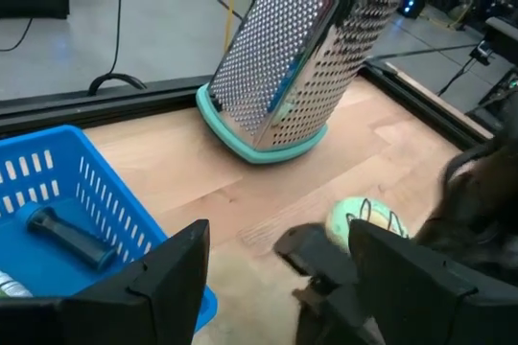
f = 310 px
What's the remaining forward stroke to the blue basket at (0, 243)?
7 cm

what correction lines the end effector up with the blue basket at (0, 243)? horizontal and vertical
left 17 cm, down 5 cm

